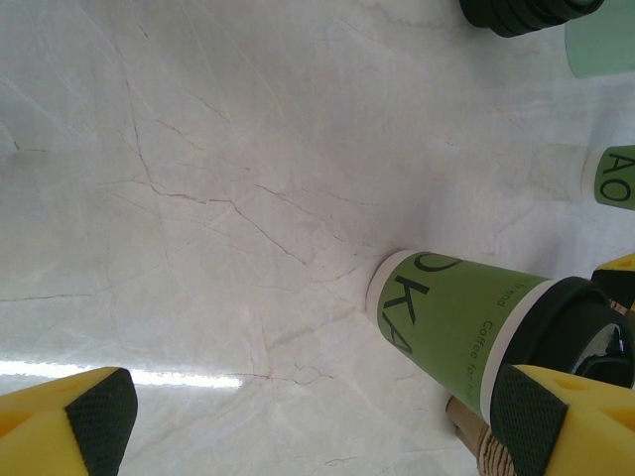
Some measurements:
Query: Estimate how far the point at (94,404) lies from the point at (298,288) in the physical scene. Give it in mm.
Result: 147
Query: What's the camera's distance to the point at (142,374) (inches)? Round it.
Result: 7
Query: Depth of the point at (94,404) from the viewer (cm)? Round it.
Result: 8
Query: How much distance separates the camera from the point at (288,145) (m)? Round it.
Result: 0.20
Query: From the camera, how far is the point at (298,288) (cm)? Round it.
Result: 22
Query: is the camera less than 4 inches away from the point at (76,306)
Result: No.
